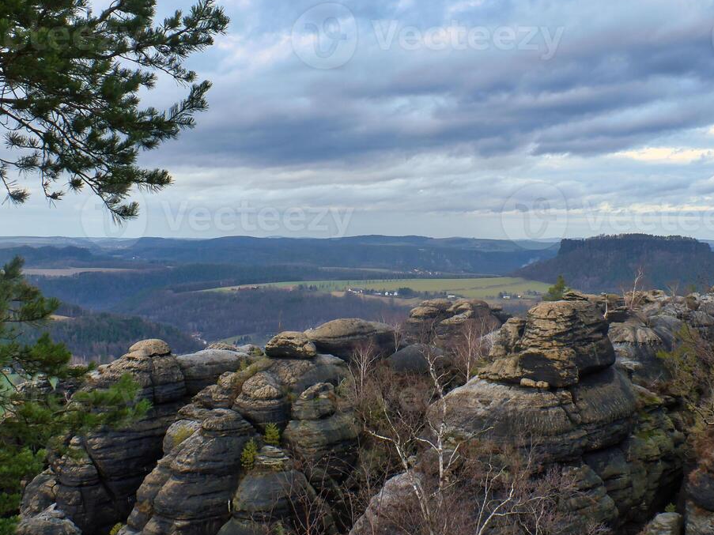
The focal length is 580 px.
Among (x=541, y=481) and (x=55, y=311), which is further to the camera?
(x=541, y=481)

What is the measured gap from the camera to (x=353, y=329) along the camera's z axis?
4313 centimetres

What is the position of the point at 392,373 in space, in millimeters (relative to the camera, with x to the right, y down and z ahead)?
(2437, 6983, 38570)

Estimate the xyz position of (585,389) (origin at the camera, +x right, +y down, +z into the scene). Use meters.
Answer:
(10.57, 5.59, 26.49)

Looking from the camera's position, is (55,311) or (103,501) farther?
(103,501)

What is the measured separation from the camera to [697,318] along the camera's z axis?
138 feet

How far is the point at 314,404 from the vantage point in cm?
3117

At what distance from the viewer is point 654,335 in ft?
117

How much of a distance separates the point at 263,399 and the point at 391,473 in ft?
25.5

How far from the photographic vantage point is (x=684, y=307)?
4611cm

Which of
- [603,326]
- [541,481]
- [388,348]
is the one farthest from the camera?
[388,348]

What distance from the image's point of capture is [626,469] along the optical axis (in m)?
25.5

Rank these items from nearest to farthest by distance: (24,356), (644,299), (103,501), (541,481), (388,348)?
(24,356) < (541,481) < (103,501) < (388,348) < (644,299)

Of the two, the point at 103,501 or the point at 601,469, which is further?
the point at 103,501

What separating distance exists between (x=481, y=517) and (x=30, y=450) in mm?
16305

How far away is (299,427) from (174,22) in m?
23.3

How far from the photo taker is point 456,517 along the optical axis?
20.8 meters

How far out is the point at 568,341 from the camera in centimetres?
2680

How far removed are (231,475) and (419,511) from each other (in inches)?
441

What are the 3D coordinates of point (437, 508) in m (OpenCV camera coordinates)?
(2.86, 8.39, 20.46)

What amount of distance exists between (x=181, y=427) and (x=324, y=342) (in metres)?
13.1

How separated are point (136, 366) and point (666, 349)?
3260cm

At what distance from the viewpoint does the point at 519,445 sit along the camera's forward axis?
24.3 meters
